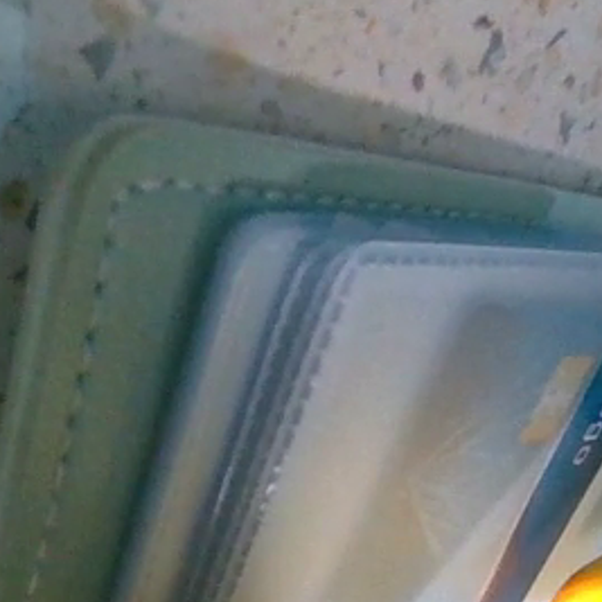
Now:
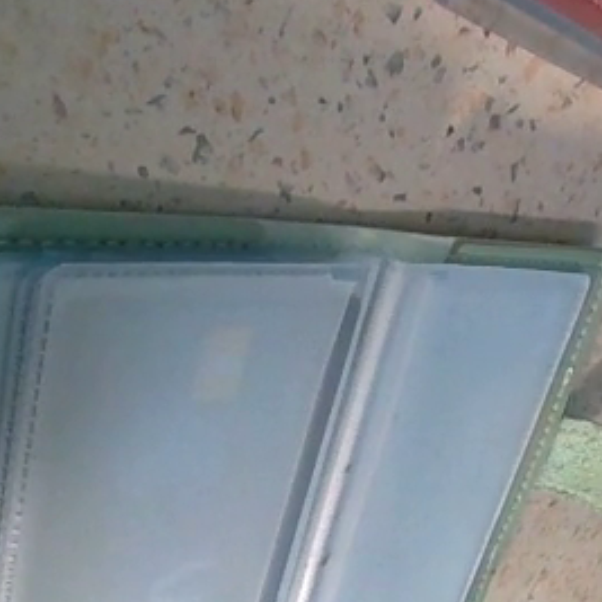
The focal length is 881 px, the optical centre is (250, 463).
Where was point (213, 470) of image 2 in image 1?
[433, 513]
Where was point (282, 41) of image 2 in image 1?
out of view
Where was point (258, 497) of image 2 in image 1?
[466, 542]
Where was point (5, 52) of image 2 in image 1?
out of view
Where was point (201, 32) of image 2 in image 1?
out of view
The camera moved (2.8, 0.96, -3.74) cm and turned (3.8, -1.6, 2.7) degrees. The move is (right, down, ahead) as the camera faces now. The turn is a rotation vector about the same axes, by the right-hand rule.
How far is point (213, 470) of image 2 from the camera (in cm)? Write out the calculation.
In image 1: (433, 513)
Lens distortion: small
Corrected for the turn = (433, 513) rotated by (-3.8, 1.6, -2.7) degrees = (464, 563)
Disparity in x = 464 - 213 = 251 px
Pixels from centre = 464 - 250 = 214 px
Depth = (focal length * move right - pixels from centre * move ahead) / disparity = (881 * 2.8 - 214 * (-3.74)) / 251 = (2466.8 - (-800.36)) / 251 = 3267.16 / 251 = 13.0 cm
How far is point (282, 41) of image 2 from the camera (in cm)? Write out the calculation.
In image 1: out of view, so can't triangulate
Depth: about 11.5 cm
